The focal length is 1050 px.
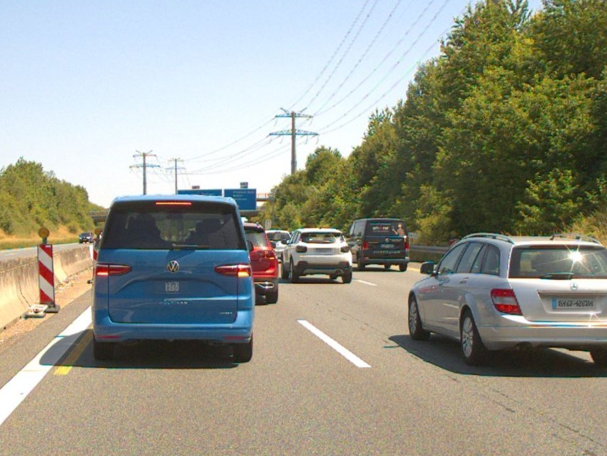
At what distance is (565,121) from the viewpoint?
48.7 meters

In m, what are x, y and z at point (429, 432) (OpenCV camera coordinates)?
(0.96, 1.49, 8.17)

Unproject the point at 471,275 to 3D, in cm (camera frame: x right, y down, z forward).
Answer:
(198, 54, 1277)

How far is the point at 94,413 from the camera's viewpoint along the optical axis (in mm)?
8480

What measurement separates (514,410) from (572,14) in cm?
4854

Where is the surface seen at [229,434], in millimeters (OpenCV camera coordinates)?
(-547, 1449, 7739)

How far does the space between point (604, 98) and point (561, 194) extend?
180 inches

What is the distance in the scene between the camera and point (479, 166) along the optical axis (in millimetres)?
52429

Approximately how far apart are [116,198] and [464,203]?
47.1 meters

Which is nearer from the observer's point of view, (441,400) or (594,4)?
(441,400)

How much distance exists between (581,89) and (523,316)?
39684mm

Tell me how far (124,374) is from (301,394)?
2151 millimetres

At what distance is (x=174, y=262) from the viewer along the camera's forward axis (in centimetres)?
1150

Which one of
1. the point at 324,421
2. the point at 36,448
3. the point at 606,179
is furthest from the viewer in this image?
the point at 606,179

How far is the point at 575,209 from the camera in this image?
150 feet

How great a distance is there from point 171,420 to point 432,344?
21.4 feet

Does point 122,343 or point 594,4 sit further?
point 594,4

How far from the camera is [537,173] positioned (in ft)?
157

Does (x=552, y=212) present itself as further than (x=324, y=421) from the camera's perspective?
Yes

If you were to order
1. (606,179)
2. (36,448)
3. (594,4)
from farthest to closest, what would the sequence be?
1. (594,4)
2. (606,179)
3. (36,448)

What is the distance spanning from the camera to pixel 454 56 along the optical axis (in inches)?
2799

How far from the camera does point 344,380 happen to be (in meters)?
10.8

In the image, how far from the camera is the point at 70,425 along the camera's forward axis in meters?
7.98
